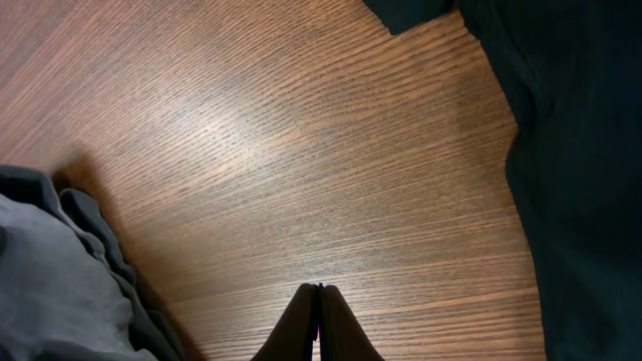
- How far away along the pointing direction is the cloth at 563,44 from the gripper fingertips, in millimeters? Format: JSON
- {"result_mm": 75}
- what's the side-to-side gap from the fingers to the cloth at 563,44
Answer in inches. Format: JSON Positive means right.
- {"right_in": 4.0}
